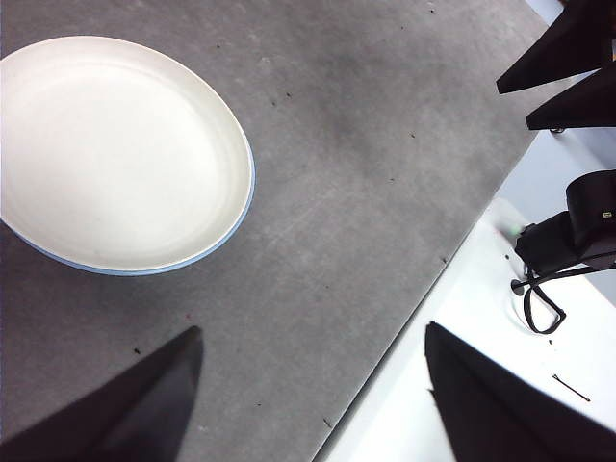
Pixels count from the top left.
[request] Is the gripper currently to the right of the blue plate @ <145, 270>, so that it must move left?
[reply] Yes
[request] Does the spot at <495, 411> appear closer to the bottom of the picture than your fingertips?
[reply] Yes
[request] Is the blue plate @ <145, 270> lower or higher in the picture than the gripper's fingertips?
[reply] Higher
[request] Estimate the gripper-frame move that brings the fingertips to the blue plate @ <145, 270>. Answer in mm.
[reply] Left: 120 millimeters, then down: 62 millimeters, then forward: 173 millimeters
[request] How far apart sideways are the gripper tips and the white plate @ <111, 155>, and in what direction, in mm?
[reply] Left: 163 millimeters
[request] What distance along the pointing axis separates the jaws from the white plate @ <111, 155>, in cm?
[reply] 24.3 centimeters
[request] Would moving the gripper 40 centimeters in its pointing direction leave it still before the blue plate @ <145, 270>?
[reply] No
